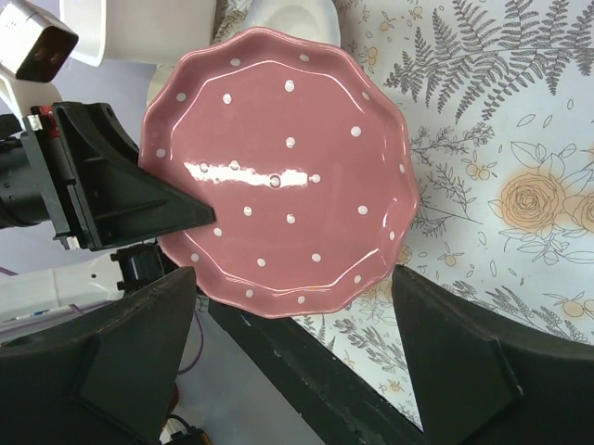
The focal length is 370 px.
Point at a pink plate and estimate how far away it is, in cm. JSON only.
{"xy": [266, 124], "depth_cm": 24.3}
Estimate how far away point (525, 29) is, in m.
0.249
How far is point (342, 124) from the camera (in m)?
0.230
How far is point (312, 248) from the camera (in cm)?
26.0
